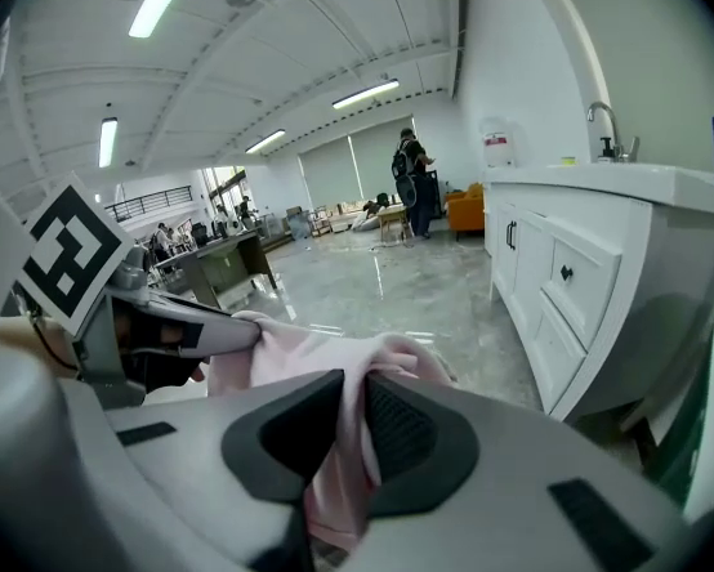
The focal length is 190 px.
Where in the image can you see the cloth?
(340,455)

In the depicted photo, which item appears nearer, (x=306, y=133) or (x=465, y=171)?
(x=465, y=171)

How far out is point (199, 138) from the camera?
2.559 metres

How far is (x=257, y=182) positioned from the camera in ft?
17.416

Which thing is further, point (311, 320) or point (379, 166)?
point (379, 166)

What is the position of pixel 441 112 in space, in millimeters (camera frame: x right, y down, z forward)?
(1864, -3751, 3166)

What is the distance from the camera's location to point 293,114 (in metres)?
2.993

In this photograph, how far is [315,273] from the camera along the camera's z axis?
8.004ft

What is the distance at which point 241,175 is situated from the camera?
4.809 meters

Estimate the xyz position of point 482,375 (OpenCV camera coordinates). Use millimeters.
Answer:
(540, 390, 723)

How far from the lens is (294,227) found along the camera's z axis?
5.429m

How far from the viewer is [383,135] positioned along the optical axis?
13.267ft

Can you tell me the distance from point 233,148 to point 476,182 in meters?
5.512

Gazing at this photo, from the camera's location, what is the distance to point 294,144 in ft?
14.780

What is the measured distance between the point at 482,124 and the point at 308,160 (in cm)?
474.3

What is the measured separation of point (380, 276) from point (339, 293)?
447 millimetres

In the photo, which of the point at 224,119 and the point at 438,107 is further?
the point at 438,107

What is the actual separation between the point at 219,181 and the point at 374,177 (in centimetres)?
475.3
